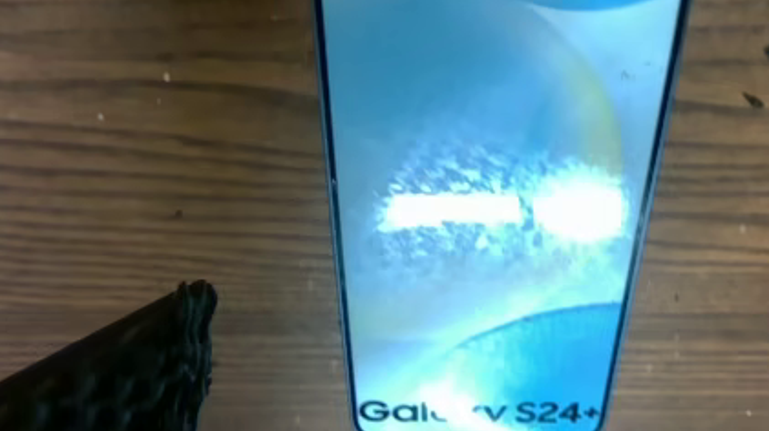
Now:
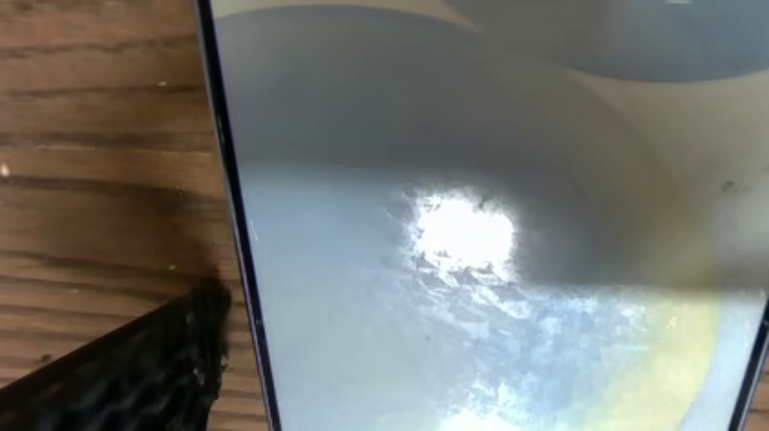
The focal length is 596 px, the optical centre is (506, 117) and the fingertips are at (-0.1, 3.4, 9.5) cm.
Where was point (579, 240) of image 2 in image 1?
[537, 112]
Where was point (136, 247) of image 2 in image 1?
[251, 130]
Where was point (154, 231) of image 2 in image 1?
[264, 119]
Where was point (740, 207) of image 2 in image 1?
[631, 88]
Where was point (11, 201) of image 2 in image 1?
[169, 99]
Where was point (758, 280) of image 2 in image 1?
[645, 139]
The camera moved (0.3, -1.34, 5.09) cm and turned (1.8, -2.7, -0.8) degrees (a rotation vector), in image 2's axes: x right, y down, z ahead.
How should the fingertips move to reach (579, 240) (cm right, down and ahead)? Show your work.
Same point in image 1: (537, 112)
Lens distortion: small
Corrected for the turn = (537, 112) rotated by (-1.8, 2.7, 0.8) degrees = (565, 131)
Parallax in y = 131 - 240 = -109 px
Pixels from centre = 131 - 117 = 14 px
Depth = (focal length * move down - pixels from centre * move ahead) / parallax = (596 * (-1.34) - 14 * 5.09) / (-109) = (-798.64 - 71.26) / (-109) = -869.9 / (-109) = 8.0 cm
Right of the camera = (x - centre x) * depth / focal length = (579 - 506) * 8.0 / 596 = 1.0 cm
Down from the camera = (y - centre y) * depth / focal length = (240 - 117) * 8.0 / 596 = 1.7 cm
Offset = (right, down, depth) - fingertips = (1.0, 1.7, 8.0) - (-0.1, 3.4, 9.5) = (1.1, -1.7, -1.5) cm
Would closing now pinch that exact spot? no
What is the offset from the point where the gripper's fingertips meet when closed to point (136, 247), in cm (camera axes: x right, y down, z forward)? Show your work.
Same point in image 1: (251, 130)
Lens distortion: small
Corrected for the turn = (251, 130) rotated by (-1.8, 2.7, 0.8) degrees = (283, 145)
Parallax in x = 283 - 136 = 147 px
Pixels from centre = 283 - 506 = -223 px
Depth = (focal length * move right - pixels from centre * move ahead) / parallax = (596 * 0.3 - (-223) * 5.09) / 147 = (178.8 - (-1135.07)) / 147 = 1313.87 / 147 = 8.9 cm
Right of the camera = (x - centre x) * depth / focal length = (136 - 506) * 8.9 / 596 = -5.5 cm
Down from the camera = (y - centre y) * depth / focal length = (247 - 117) * 8.9 / 596 = 1.9 cm
Offset = (right, down, depth) - fingertips = (-5.5, 1.9, 8.9) - (-0.1, 3.4, 9.5) = (-5.4, -1.5, -0.6) cm
Would closing now pinch that exact spot? no
